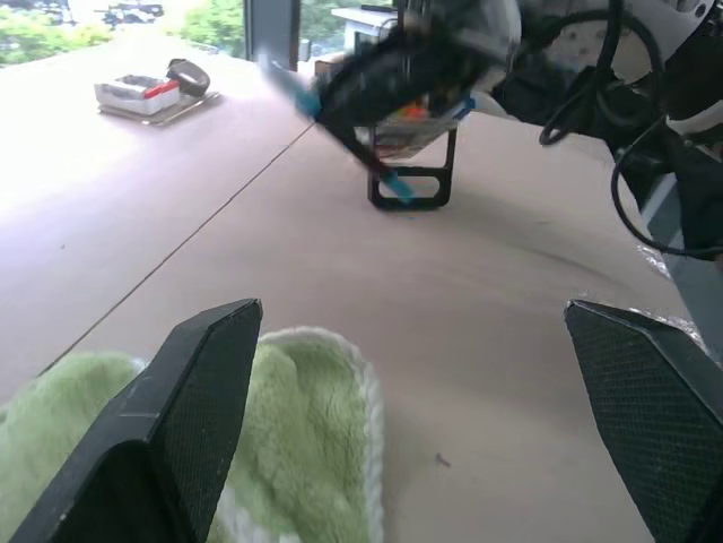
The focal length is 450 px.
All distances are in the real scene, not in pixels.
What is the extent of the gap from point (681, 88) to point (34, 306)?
1.279 ft

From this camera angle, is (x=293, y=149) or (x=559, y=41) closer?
(x=559, y=41)

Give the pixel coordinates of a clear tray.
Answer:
(147, 94)

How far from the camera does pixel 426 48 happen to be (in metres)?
0.215

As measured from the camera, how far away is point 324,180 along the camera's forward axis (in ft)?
1.347

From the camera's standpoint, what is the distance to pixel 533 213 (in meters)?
0.412

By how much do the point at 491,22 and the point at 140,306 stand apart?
24.0cm

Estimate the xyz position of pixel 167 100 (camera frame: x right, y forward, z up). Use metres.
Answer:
(-0.212, 0.479, 0.189)

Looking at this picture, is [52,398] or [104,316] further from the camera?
[104,316]

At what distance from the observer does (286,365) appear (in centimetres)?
20.1

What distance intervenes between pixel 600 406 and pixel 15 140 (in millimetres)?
491

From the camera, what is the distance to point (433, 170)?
0.391 metres

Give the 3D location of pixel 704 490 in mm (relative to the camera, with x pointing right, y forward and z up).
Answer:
(47, 61, -30)

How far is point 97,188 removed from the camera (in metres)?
0.348

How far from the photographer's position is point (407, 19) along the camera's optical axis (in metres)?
0.218

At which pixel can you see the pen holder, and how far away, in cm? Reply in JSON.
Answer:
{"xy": [429, 203], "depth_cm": 39.6}

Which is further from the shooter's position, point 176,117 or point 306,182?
point 176,117

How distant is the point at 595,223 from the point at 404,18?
0.284 meters

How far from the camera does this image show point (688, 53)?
0.244 metres
